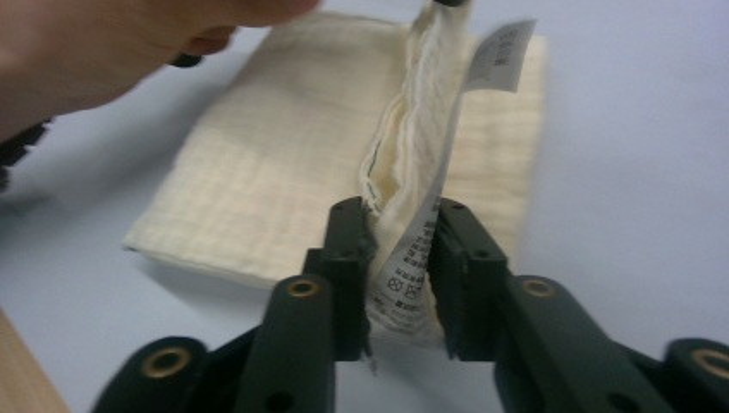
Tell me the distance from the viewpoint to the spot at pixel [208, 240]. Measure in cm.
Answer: Roughly 15.5cm from the viewpoint.
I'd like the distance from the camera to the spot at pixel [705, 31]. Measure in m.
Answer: It's 0.164m away.
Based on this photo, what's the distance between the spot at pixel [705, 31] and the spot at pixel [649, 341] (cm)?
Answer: About 14.4cm apart.
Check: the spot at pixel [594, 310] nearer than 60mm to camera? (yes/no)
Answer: No
